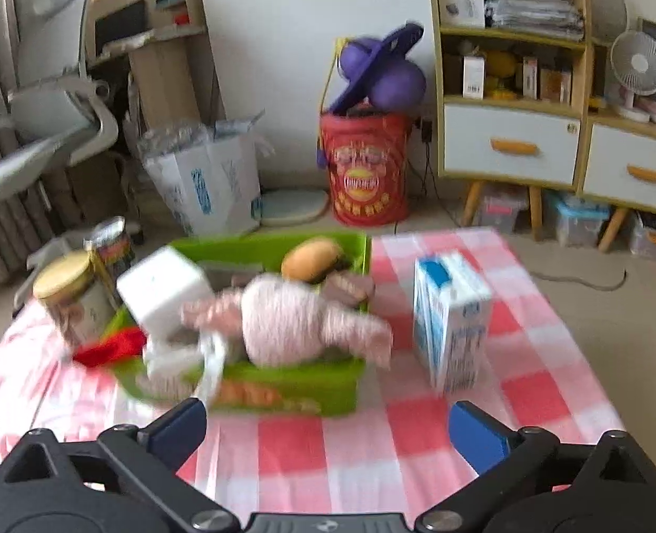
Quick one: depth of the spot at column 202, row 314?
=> Somewhere near 11.4 inches.
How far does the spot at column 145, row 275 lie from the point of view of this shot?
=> I'd say 13.7 inches.
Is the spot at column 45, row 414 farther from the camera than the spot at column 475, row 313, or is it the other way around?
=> The spot at column 45, row 414 is the farther one.
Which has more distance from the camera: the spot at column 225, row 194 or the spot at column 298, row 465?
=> The spot at column 225, row 194 is the more distant one.
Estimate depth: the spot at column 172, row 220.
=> It's about 53.6 inches away.
